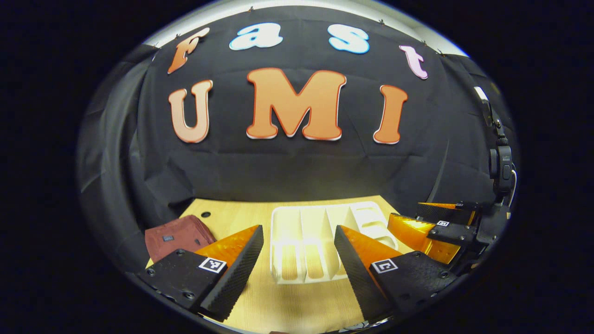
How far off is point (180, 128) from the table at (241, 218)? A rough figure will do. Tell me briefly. Just about 54 centimetres.
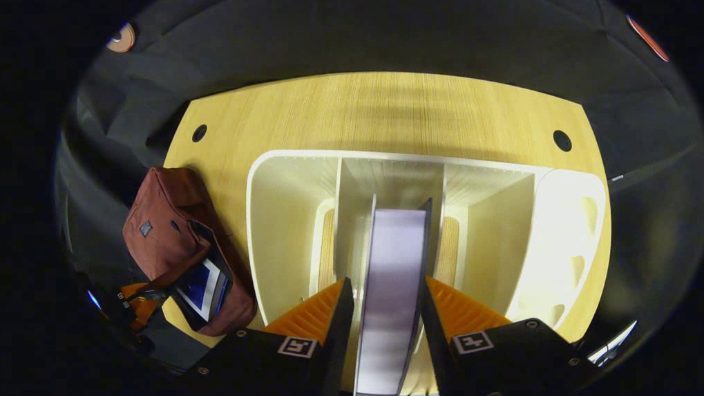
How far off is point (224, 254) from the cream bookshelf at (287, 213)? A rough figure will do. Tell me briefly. Just about 19 centimetres.
